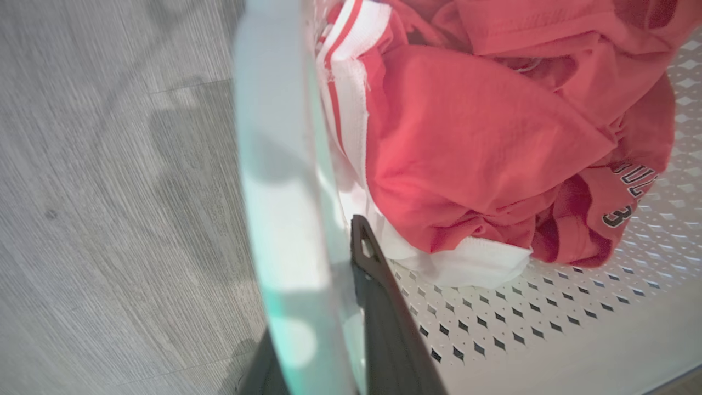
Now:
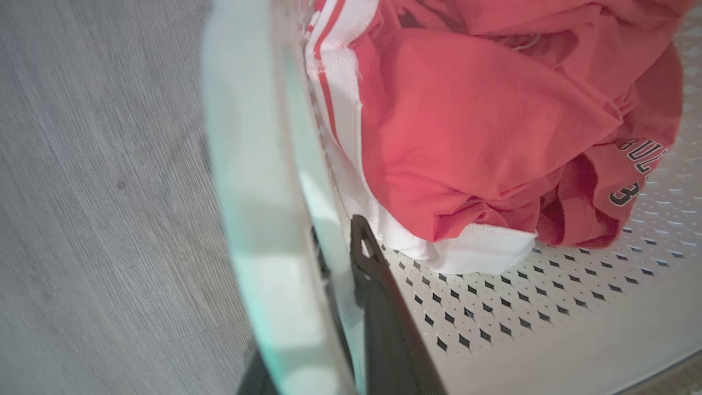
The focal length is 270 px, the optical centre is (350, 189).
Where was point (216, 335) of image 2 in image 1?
[186, 375]
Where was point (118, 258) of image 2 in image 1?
[56, 299]
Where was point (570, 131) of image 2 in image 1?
moved
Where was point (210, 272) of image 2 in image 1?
[175, 313]
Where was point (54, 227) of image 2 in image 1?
out of view
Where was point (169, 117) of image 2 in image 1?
[112, 127]
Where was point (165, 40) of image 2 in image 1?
[102, 18]
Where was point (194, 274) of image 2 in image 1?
[156, 316]
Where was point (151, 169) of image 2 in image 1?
[90, 195]
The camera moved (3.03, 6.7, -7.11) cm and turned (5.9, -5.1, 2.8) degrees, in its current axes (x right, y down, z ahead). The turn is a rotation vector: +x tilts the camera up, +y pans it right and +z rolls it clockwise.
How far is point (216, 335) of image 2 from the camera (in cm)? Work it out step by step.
Match in image 1: (186, 375)
Lens distortion: too large to triangulate
Depth by eye ≈ 40.2 cm
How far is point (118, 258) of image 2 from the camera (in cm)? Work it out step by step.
Match in image 1: (56, 299)
Lens distortion: too large to triangulate
Depth by eye ≈ 35.0 cm
